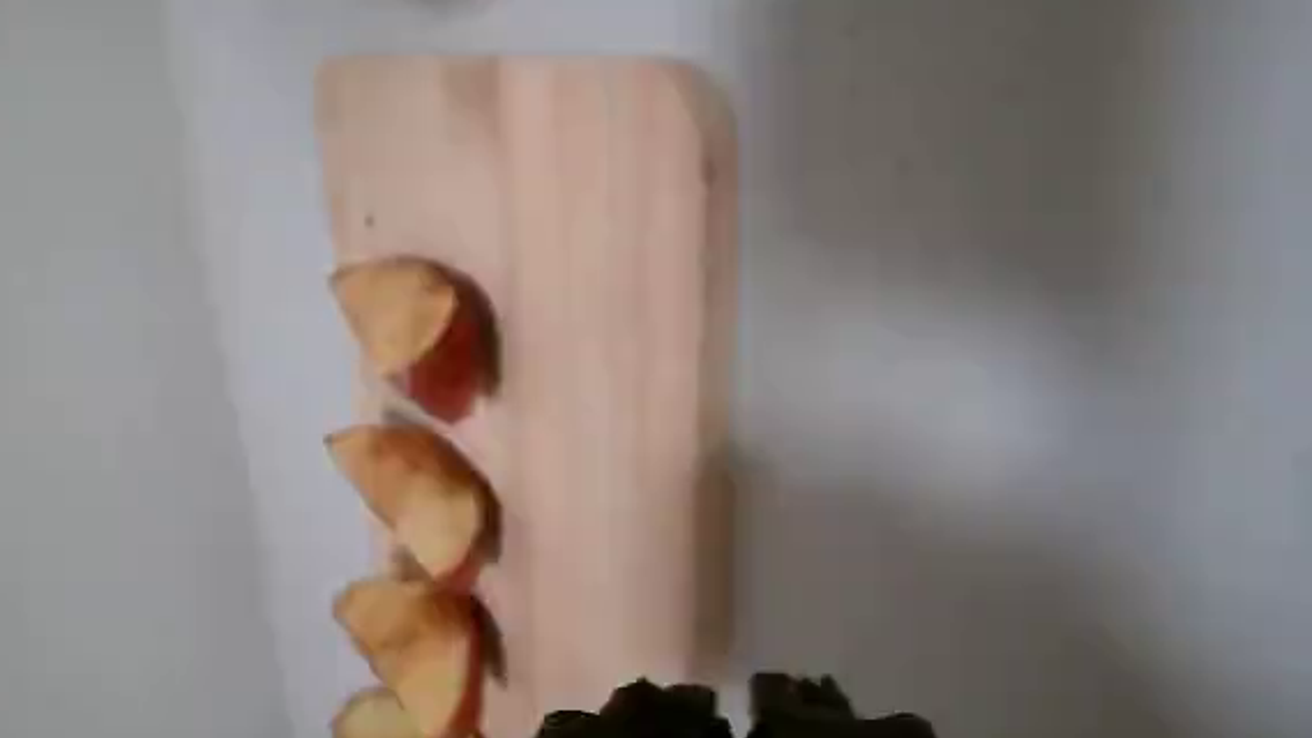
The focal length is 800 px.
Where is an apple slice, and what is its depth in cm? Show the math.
Pixel: (416, 633)
Edge pixels: (382, 579), (478, 715)
Span in the image = √((478 - 382)² + (715 - 579)²) = 166 px
True span ≈ 3.7 cm
Depth = focal length × true span / span in the image = 800 × 3.7 / 166 = 17.8 cm
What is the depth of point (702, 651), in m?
0.12
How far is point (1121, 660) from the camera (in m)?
0.08
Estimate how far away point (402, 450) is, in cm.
15.8
